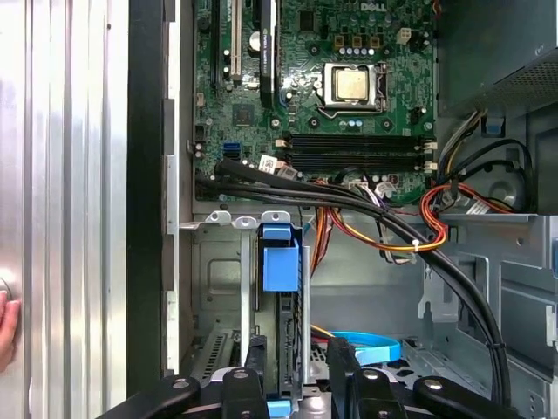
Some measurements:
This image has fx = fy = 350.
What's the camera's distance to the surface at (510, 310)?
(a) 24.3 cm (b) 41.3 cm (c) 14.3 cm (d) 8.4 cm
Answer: (a)
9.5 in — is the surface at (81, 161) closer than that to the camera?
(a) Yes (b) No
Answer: (b)
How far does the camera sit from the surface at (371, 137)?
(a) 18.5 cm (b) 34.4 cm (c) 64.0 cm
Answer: (b)
